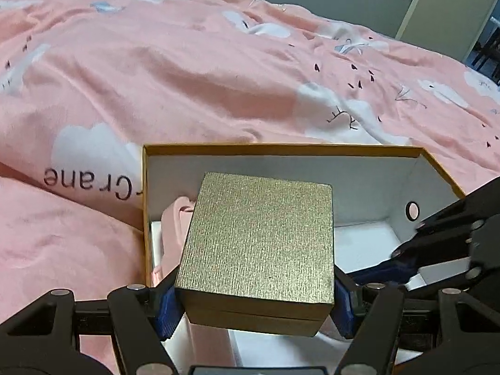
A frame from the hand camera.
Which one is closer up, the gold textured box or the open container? The gold textured box
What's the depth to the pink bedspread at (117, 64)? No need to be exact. 34 cm
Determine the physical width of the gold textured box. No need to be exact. 5 cm
